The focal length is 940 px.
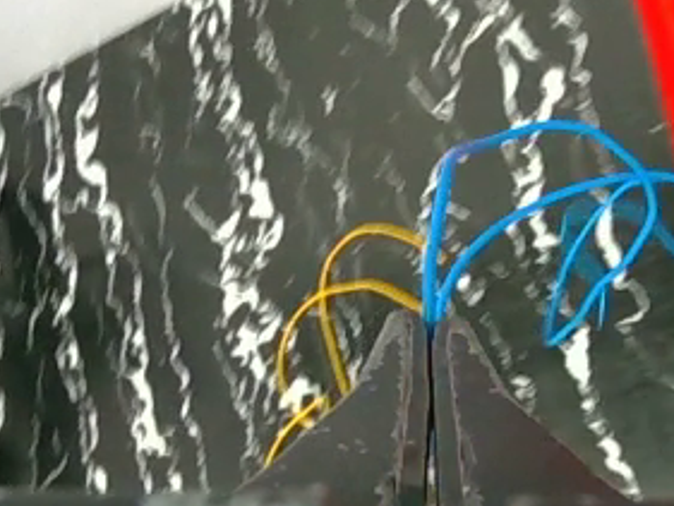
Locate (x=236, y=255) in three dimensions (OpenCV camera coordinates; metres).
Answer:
(-0.068, 0.001, 0.666)

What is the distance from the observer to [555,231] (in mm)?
543

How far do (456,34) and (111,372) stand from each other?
351mm

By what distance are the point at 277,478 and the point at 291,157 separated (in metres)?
0.57

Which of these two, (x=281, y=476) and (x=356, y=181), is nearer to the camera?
(x=281, y=476)

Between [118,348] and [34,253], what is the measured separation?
12.3cm

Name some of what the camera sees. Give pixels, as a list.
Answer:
- thin blue cable (596, 224)

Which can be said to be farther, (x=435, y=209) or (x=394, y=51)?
(x=394, y=51)

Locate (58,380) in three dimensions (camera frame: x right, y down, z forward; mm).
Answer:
(-208, 95, 741)

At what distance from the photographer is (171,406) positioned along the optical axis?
0.68 metres

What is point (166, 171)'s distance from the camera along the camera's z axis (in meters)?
0.71

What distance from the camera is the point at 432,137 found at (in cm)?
59.4

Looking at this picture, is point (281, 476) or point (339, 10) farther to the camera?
point (339, 10)

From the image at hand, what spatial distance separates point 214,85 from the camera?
0.70 m

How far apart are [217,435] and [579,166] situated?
0.998ft

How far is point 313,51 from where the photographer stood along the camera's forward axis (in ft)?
2.15

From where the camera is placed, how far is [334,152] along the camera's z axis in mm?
633

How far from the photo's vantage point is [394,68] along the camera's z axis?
61.7 cm
